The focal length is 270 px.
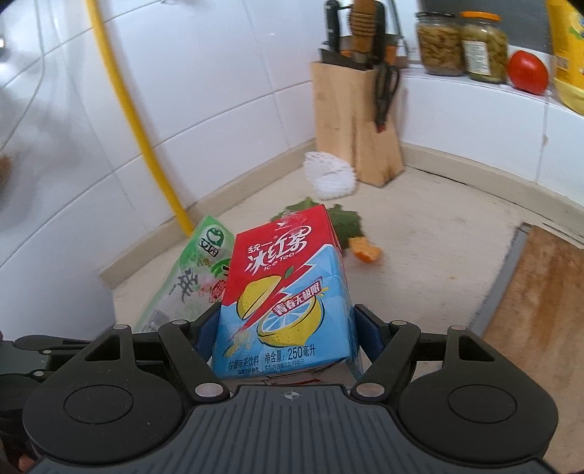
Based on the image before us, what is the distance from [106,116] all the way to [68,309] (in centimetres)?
36.0

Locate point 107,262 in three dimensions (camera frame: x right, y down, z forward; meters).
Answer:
(-0.334, 0.030, 0.411)

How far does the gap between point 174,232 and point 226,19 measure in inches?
15.85

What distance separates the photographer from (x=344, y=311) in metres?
0.099

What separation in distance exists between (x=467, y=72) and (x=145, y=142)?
0.533 metres

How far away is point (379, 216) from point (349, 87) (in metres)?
0.197

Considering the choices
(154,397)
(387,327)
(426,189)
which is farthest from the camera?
(426,189)

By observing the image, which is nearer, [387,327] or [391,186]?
[387,327]

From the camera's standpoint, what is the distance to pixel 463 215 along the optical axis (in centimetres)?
32.9

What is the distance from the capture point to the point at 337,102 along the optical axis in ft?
1.260

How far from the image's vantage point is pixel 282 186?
1.704ft

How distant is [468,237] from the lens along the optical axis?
0.977ft

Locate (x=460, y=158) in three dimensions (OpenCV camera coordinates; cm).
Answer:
(27.8, -14.4, 36.9)

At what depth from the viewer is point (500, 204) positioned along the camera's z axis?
0.322m

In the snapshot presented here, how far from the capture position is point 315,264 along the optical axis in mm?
121

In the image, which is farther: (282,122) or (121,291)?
(282,122)

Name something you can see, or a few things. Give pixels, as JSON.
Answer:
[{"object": "wooden cutting board", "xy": [540, 303]}]

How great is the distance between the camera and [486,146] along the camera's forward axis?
32.1 cm
